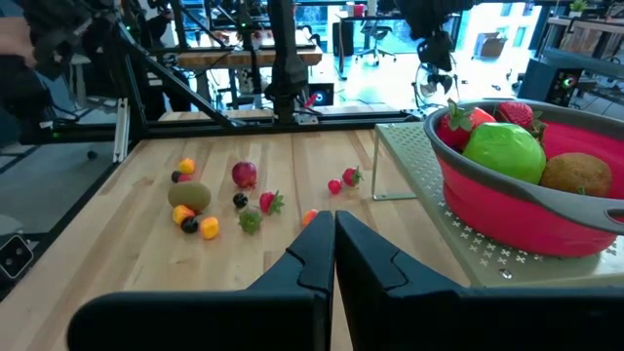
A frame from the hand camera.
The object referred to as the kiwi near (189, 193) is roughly 66 millimetres long.
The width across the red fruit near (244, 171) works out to 45 millimetres.
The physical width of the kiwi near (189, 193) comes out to 43 millimetres.
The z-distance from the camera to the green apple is 270 millimetres.
